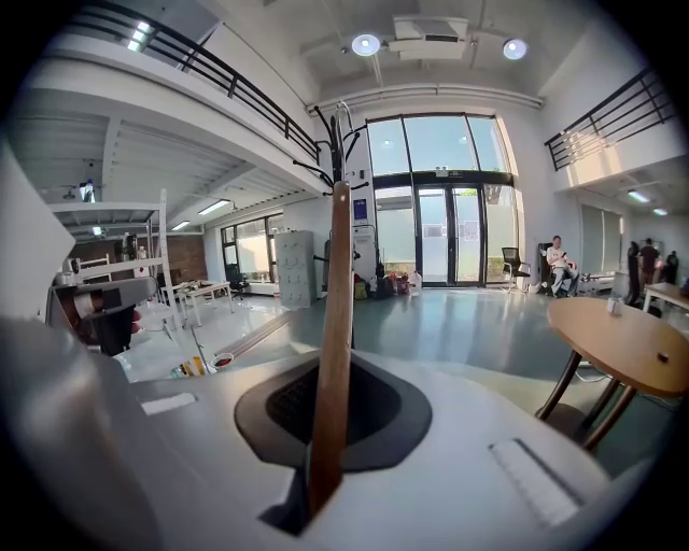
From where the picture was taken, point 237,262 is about 16 feet away.
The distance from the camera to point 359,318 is 8 feet.
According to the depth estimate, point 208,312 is 11 feet from the camera.
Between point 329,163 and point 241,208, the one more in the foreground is point 329,163.
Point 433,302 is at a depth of 9 feet.
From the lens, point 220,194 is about 9 feet away.
